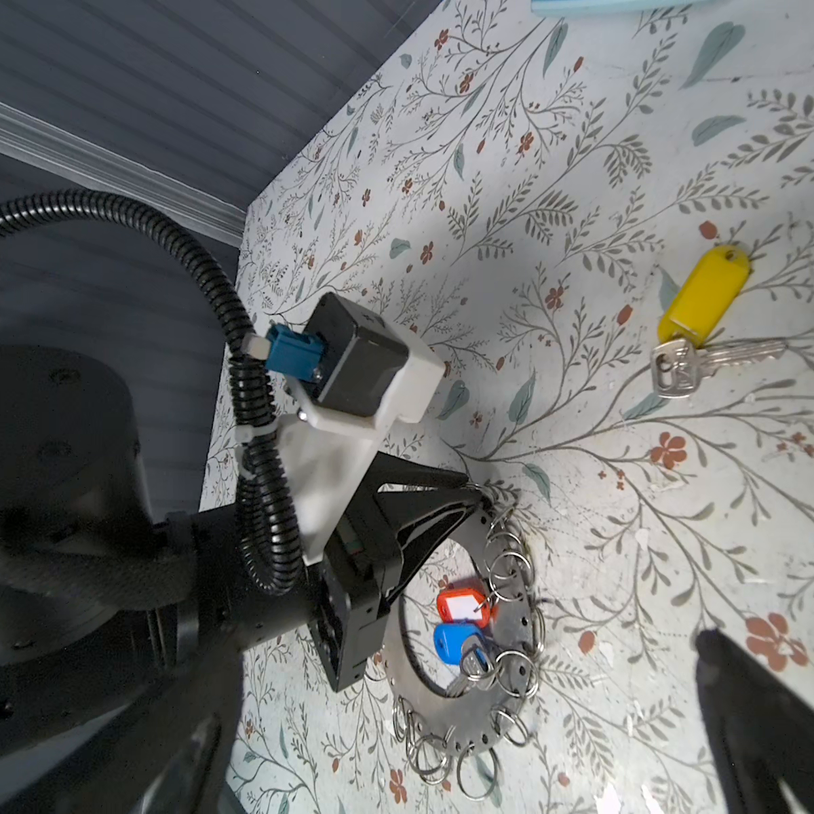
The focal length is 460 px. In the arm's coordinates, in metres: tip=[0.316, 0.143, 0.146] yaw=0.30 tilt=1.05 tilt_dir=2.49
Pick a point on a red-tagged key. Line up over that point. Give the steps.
Red-tagged key: pixel (461, 605)
Going straight down, the gripper lands at: (702, 606)
Error right in the image ≈ -0.141 m
Error up in the image ≈ -0.008 m
Image right, in the arm's axes = (cos(yaw), sin(yaw)) = (cos(0.30), sin(0.30)) = (0.955, 0.296)
Image up, in the arm's axes = (-sin(yaw), cos(yaw)) = (-0.296, 0.955)
Move = error right · image right + error up · image up = -0.141 · (0.955, 0.296) + (-0.008) · (-0.296, 0.955) = (-0.132, -0.049) m
Goal = tip + move = (0.316, 0.143) + (-0.132, -0.049) = (0.184, 0.094) m
Length of the move = √((-0.132)² + (-0.049)²) = 0.141 m
Lined up before the move (within 0.02 m)? 0.141 ≥ 0.02, so no
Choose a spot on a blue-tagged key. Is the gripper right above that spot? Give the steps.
Blue-tagged key: pixel (454, 646)
Going straight down, the gripper lands at: (702, 606)
Error right in the image ≈ -0.146 m
Error up in the image ≈ -0.029 m
Image right, in the arm's axes = (cos(yaw), sin(yaw)) = (cos(0.30), sin(0.30)) = (0.955, 0.296)
Image up, in the arm's axes = (-sin(yaw), cos(yaw)) = (-0.296, 0.955)
Move = error right · image right + error up · image up = -0.146 · (0.955, 0.296) + (-0.029) · (-0.296, 0.955) = (-0.131, -0.071) m
Goal = tip + move = (0.316, 0.143) + (-0.131, -0.071) = (0.185, 0.072) m
Length of the move = √((-0.131)² + (-0.071)²) = 0.149 m
Lined up (within 0.02 m)? 0.149 ≥ 0.02, so no
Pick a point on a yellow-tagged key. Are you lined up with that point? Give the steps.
Yellow-tagged key: pixel (702, 296)
Going straight down, the gripper lands at: (702, 606)
Error right in the image ≈ 0.022 m
Error up in the image ≈ 0.121 m
Image right, in the arm's axes = (cos(yaw), sin(yaw)) = (cos(0.30), sin(0.30)) = (0.955, 0.296)
Image up, in the arm's axes = (-sin(yaw), cos(yaw)) = (-0.296, 0.955)
Move = error right · image right + error up · image up = 0.022 · (0.955, 0.296) + 0.121 · (-0.296, 0.955) = (-0.015, 0.122) m
Goal = tip + move = (0.316, 0.143) + (-0.015, 0.122) = (0.301, 0.265) m
Length of the move = √((-0.015)² + 0.122²) = 0.123 m
Lined up (within 0.02 m)? 0.123 ≥ 0.02, so no
